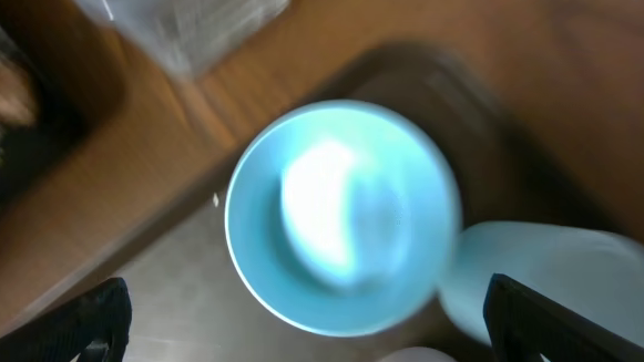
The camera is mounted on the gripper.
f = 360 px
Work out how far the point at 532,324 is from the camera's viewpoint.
7.2 centimetres
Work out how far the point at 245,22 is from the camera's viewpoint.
24.1 centimetres
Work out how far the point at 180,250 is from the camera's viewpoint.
23.1 centimetres
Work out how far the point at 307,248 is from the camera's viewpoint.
22.7 centimetres
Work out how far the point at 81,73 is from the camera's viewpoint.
25.4 centimetres
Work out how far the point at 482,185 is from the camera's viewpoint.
23.7 centimetres
